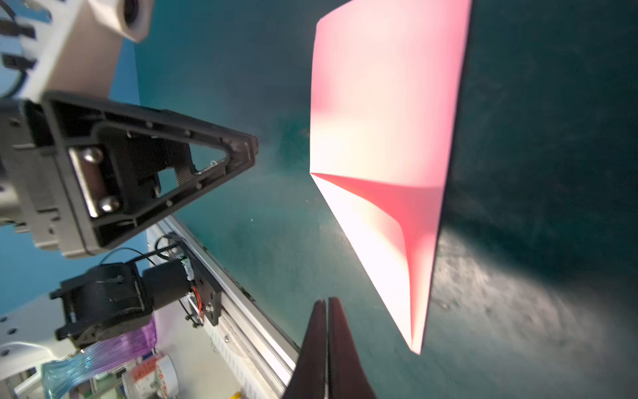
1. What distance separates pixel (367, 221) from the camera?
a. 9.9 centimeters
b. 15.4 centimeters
b
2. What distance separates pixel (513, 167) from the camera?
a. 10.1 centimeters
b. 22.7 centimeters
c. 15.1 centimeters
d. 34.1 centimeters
a
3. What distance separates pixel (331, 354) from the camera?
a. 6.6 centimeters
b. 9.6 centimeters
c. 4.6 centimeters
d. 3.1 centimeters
a
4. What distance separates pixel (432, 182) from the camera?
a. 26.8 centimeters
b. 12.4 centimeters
b
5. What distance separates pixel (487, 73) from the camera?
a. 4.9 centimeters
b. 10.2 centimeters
b
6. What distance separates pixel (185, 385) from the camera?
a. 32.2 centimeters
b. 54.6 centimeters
b
